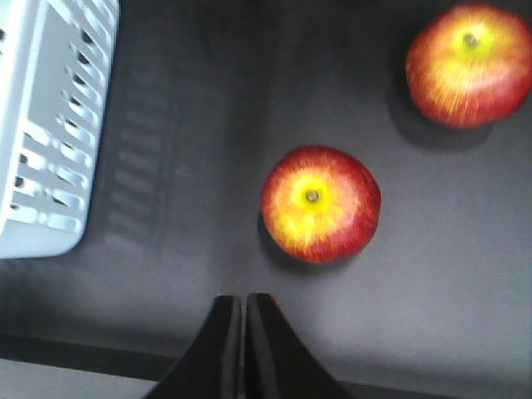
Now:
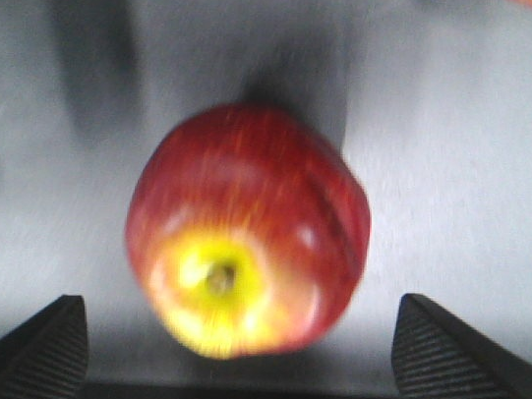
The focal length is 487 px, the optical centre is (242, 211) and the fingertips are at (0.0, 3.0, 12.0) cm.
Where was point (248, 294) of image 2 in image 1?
[323, 204]
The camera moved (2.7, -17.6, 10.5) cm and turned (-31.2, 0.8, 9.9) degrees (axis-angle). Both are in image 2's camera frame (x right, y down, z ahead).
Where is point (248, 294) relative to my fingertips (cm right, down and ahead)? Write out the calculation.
Match in image 1: (323, 204)
Lens distortion: small
Without the rotation = (323, 204) rotated by (31.2, -0.8, -9.9) degrees = (301, -109)
Parallax in y = -109 - 294 = -403 px
Pixels from centre = -109 - 211 = -320 px
Depth = (focal length * move down - pixels from centre * move ahead) / parallax = (487 * (-17.6) - (-320) * 10.5) / (-403) = (-8571.2 - (-3360)) / (-403) = -5211.2 / (-403) = 12.9 cm
Right of the camera = (x - centre x) * depth / focal length = (248 - 242) * 12.9 / 487 = 0.2 cm
Down from the camera = (y - centre y) * depth / focal length = (294 - 211) * 12.9 / 487 = 2.2 cm
Offset = (right, down, depth) - fingertips = (0.2, 2.2, 12.9) - (0.0, 3.0, 12.0) = (0.2, -0.8, 0.9) cm
If I closed now, would that point be between the fingertips? maybe
